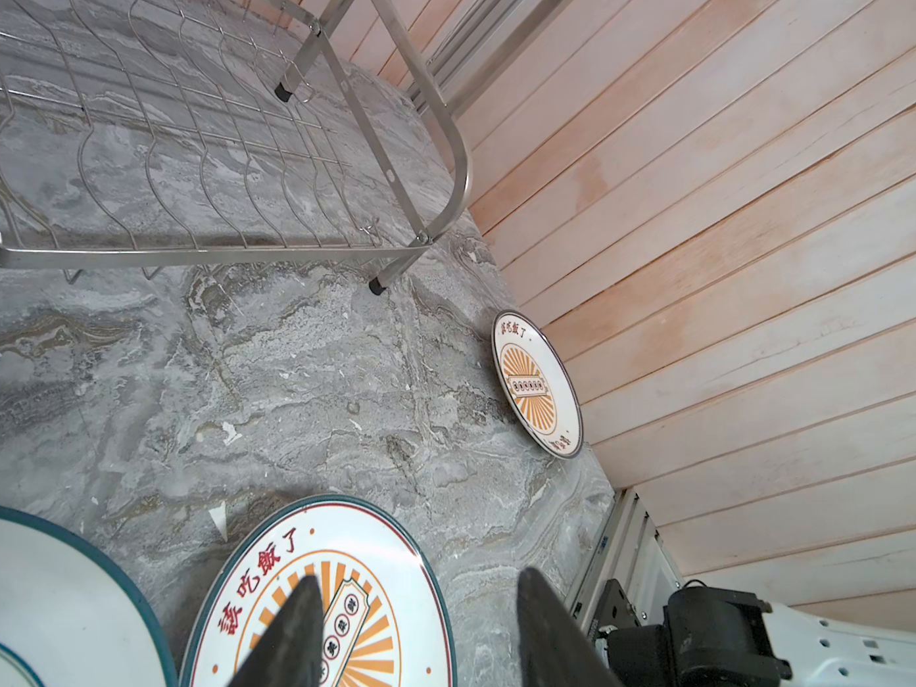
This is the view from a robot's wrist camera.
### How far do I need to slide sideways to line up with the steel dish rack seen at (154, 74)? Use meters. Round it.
Looks like 0.21 m left.

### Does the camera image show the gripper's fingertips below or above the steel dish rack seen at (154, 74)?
The gripper's fingertips appear below the steel dish rack seen at (154, 74) in the camera image.

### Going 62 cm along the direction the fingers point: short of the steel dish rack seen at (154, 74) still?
no

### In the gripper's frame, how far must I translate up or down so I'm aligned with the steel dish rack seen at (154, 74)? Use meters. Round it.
It's 0.11 m up.

